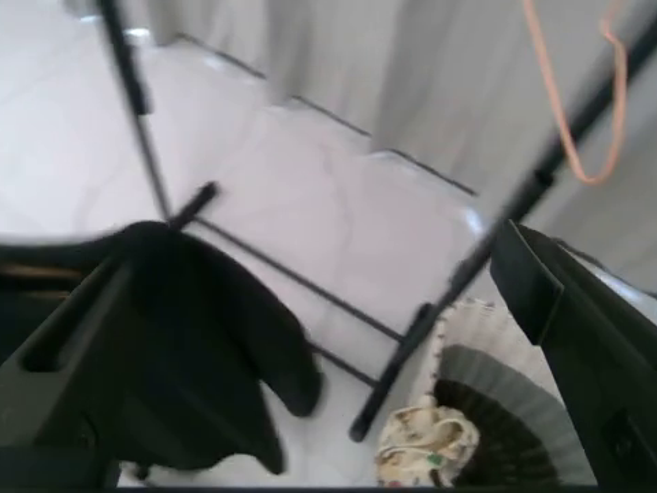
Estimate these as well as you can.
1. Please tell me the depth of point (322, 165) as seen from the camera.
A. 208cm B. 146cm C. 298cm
B.
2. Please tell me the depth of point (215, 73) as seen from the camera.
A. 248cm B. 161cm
B.
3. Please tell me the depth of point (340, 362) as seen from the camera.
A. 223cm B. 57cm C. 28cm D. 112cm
D.
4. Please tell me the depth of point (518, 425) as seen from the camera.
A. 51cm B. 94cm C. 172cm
B.
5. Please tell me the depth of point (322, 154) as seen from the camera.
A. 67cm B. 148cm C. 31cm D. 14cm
B.
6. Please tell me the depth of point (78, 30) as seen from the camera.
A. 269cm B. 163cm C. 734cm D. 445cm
B.
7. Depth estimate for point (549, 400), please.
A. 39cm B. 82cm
B.
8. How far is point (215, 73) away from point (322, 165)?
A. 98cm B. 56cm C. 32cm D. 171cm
B.
